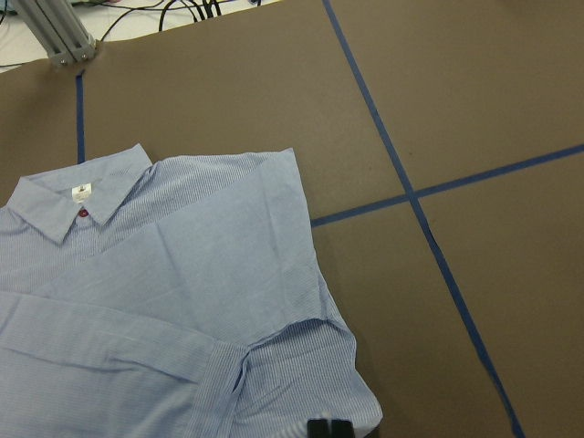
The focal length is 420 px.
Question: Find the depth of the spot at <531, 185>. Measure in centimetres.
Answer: 49.4 cm.

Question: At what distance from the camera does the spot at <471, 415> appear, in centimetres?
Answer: 39.1 cm.

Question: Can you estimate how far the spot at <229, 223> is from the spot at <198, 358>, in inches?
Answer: 6.2 in.

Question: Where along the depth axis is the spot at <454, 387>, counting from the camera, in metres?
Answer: 0.403 m.

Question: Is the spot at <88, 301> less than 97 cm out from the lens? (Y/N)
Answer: Y.

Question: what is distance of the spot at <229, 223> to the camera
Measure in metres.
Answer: 0.504 m.

